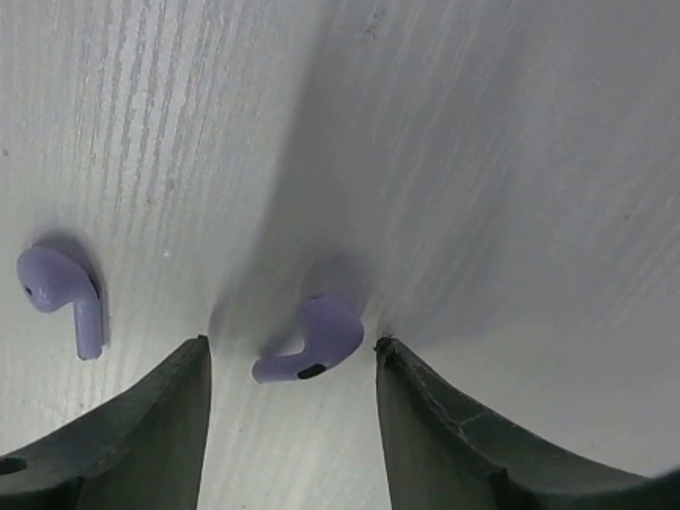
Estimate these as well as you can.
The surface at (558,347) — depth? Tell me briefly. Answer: The camera sees the surface at (558,347) at a depth of 0.149 m.
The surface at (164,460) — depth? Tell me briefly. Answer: The camera sees the surface at (164,460) at a depth of 0.094 m.
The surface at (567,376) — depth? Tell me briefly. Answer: The camera sees the surface at (567,376) at a depth of 0.153 m.
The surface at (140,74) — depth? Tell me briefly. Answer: The camera sees the surface at (140,74) at a depth of 0.123 m.
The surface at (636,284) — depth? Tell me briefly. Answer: The camera sees the surface at (636,284) at a depth of 0.140 m.
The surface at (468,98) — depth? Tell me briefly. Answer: The camera sees the surface at (468,98) at a depth of 0.123 m.
